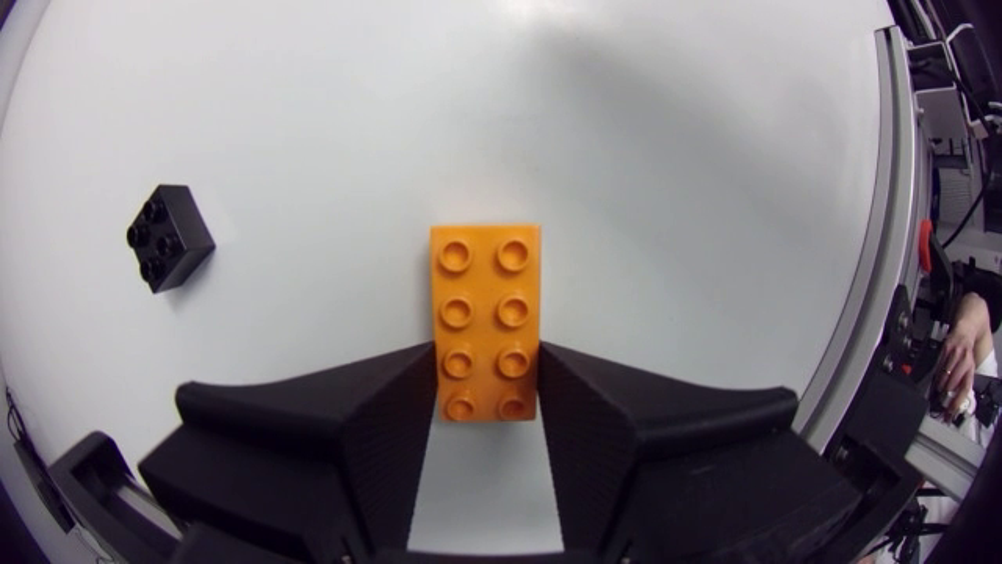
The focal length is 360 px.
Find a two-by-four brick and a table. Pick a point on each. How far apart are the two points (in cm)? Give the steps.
Two-by-four brick: at (487, 320), depth ≈ 10.2 cm
Table: at (468, 94), depth ≈ 11.3 cm
Offset across the image ≈ 7.4 cm
Depth offset = 11.3 − 10.2 = 1.1 cm
Straight-line distance = √(offset across the image² + depth offset²) = √(7.4² + 1.1²) = 7.5 cm
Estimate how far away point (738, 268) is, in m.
0.128
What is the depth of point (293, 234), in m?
0.114
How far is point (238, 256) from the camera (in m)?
0.114
